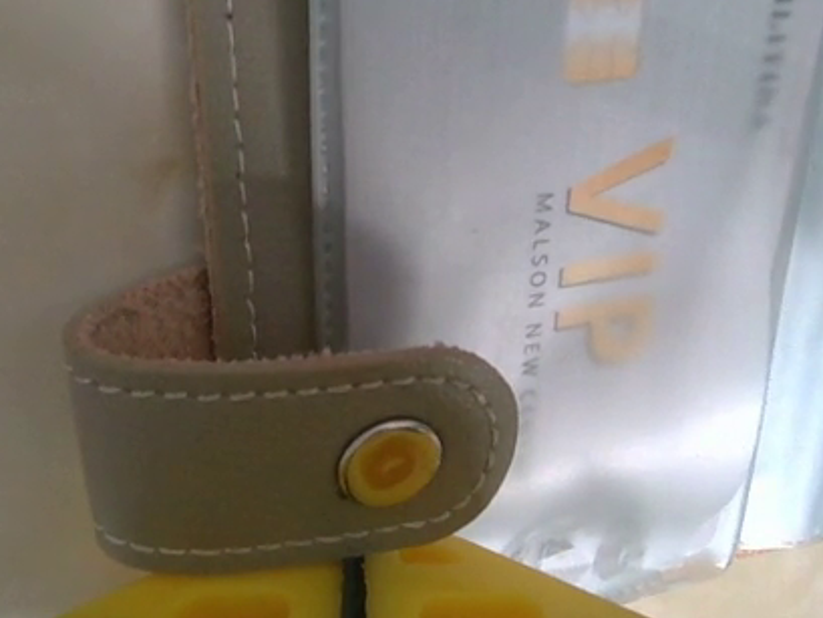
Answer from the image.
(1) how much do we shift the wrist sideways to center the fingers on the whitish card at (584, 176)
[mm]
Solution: Roughly 24 mm to the right.
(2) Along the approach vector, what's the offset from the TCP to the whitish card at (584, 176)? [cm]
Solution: The whitish card at (584, 176): 1.1 cm.
